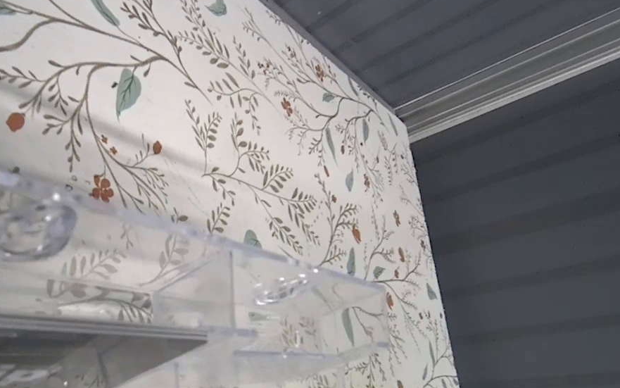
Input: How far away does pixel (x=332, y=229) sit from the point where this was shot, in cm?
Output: Close to 42.1 cm.
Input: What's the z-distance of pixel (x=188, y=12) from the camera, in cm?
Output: I'd say 32.0 cm.
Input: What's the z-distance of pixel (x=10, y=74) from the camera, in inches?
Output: 7.2 in from the camera.
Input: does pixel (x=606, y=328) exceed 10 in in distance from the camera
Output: yes
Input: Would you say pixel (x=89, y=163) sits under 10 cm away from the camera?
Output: no
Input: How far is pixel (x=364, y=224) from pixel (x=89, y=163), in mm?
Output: Best guess: 318 mm.
